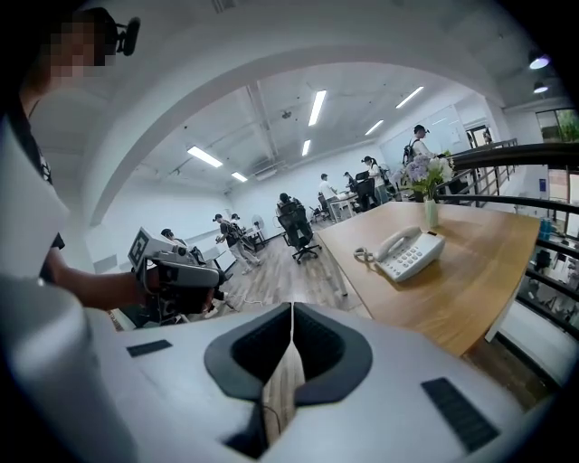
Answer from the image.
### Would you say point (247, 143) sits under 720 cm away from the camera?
yes

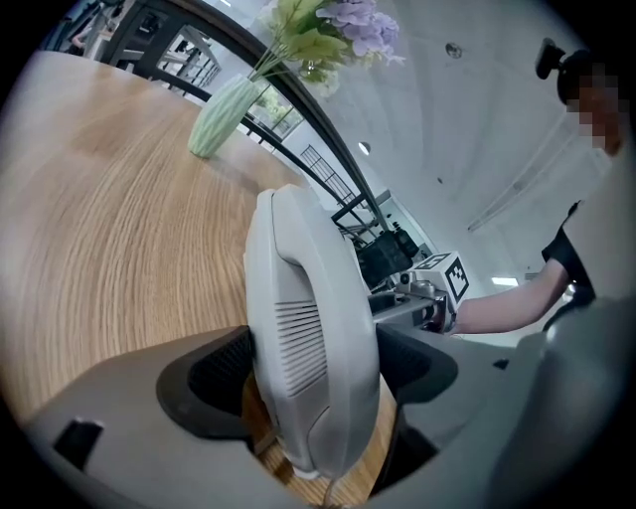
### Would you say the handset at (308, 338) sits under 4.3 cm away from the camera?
no

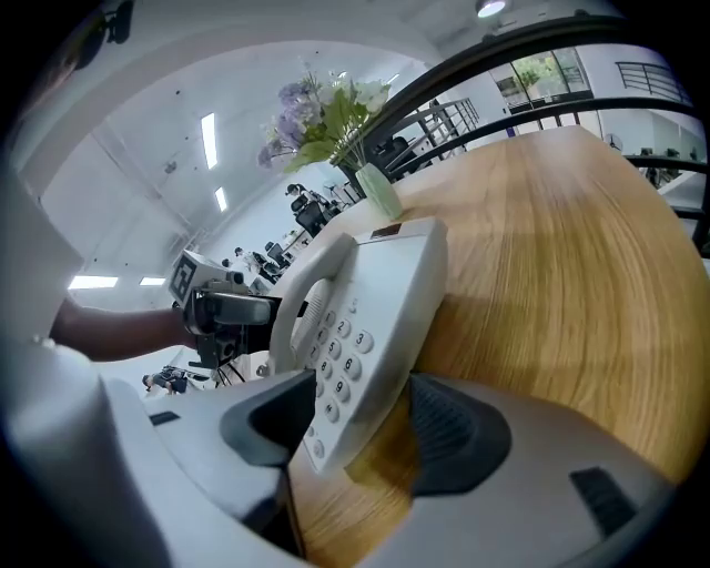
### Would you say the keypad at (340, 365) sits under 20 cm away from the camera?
yes

